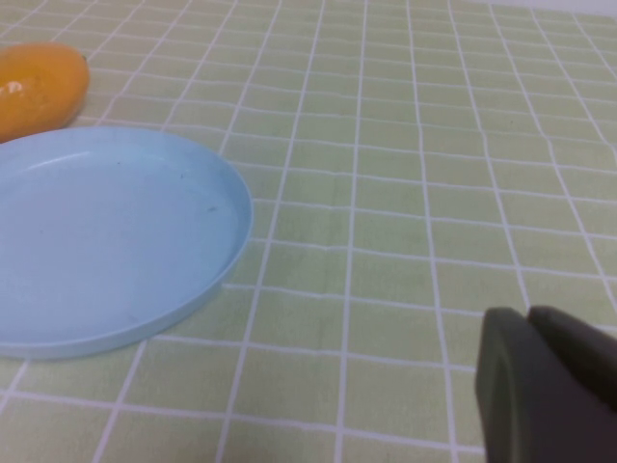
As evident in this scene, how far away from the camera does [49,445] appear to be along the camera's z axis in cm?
22.4

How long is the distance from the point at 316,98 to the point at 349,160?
0.273ft

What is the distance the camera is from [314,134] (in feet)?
1.325

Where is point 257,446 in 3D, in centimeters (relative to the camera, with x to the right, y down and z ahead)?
(-1.7, 8.2, 23.0)

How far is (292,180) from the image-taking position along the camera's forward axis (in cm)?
36.2

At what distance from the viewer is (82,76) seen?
1.293 feet

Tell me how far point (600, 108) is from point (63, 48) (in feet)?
1.317

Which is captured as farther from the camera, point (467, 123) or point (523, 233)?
point (467, 123)

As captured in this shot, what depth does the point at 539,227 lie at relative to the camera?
34.4cm

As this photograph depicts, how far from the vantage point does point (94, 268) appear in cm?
29.3

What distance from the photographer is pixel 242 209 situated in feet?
1.045

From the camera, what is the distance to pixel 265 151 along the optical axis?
1.261ft

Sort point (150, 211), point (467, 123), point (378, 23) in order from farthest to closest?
point (378, 23) → point (467, 123) → point (150, 211)

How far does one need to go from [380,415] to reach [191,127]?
242 mm

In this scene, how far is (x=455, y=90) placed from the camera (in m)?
0.466

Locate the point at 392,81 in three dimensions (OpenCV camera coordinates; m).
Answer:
(0.075, -0.127, 0.471)

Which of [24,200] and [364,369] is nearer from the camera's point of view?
[364,369]

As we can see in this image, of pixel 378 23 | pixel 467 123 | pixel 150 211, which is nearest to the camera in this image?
pixel 150 211

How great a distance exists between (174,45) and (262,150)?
17.1 cm

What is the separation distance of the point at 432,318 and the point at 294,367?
0.075 meters

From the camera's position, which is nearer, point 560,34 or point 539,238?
point 539,238

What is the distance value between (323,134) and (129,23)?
238 millimetres

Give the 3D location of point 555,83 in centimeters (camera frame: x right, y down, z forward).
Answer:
(21.2, -12.9, 48.6)
